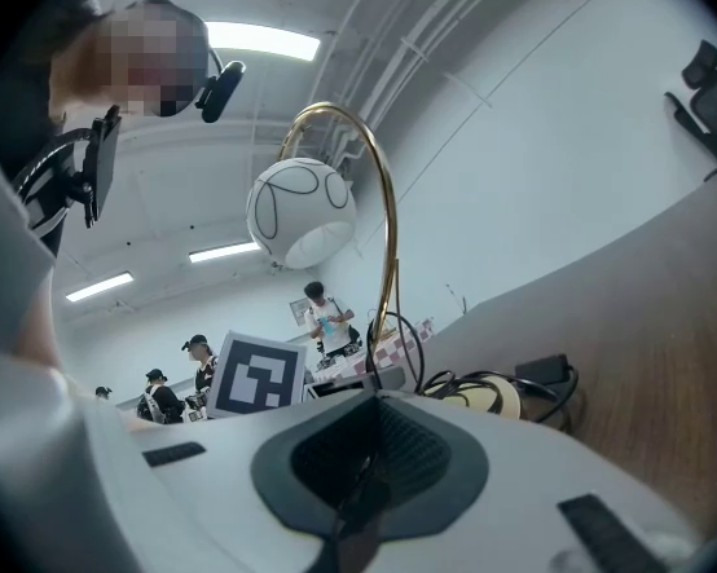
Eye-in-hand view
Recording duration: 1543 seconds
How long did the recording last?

The recording lasted 1543 seconds.

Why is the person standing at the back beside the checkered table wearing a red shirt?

The shirt of the person standing there is white, not red.

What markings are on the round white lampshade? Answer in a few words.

Dark curved, looping outlines

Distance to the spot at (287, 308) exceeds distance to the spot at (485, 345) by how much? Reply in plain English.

The distance from the camera to the spot at (287, 308) exceeds that to the spot at (485, 345) by 3.73 m.

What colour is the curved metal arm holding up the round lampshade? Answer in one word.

Gold

